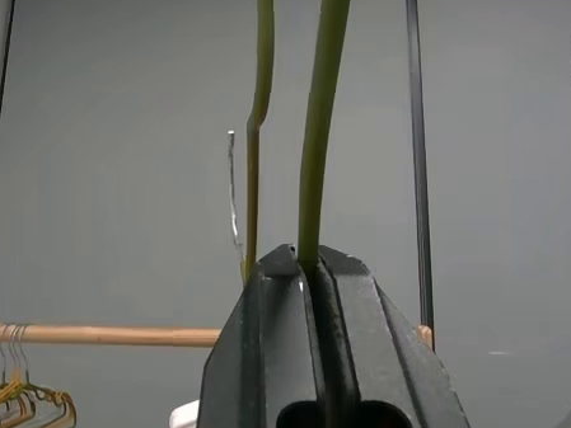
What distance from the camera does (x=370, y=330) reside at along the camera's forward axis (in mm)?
70

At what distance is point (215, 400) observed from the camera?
0.063 metres

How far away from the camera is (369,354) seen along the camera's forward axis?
67 millimetres

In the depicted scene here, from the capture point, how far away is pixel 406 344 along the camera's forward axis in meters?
0.069

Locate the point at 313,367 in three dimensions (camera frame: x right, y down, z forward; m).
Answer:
(0.004, 0.020, 0.065)

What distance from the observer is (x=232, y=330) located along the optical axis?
7.3cm

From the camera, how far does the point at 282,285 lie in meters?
0.077

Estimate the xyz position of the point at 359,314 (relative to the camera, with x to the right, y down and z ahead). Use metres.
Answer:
(0.011, 0.015, 0.072)

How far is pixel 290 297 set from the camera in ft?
0.245

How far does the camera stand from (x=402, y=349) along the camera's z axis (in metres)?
0.069

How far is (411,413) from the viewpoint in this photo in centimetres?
6.2
